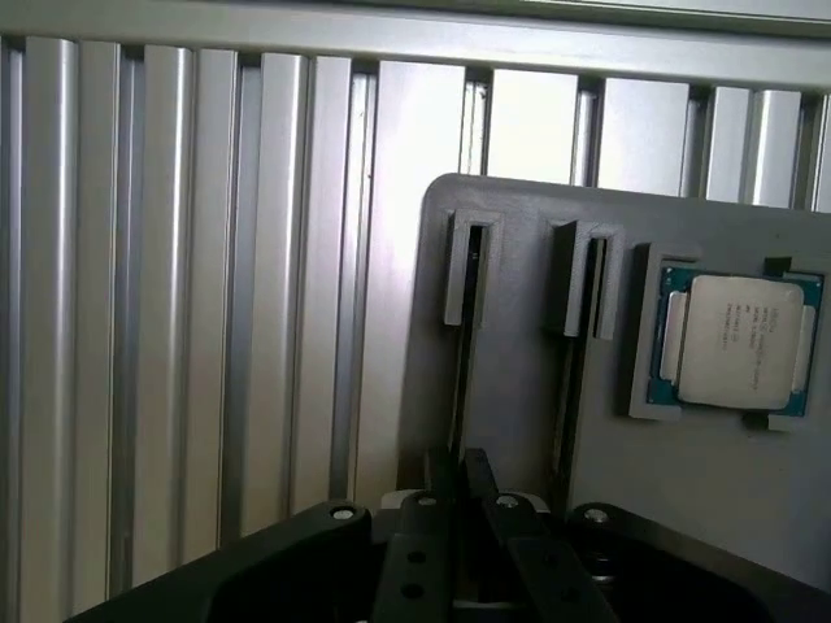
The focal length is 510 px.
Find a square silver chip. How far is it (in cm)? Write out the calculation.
Pixel: (743, 327)
Edges: (732, 406), (749, 278)
Apparent size = √((749 - 732)² + (406 - 278)²) = 129 px
True size ≈ 4.1 cm
Depth = focal length · true size / apparent size = 510 · 4.1 / 129 = 16.2 cm
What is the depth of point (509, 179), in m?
0.171
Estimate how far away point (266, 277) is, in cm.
18.0
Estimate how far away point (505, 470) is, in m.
0.174
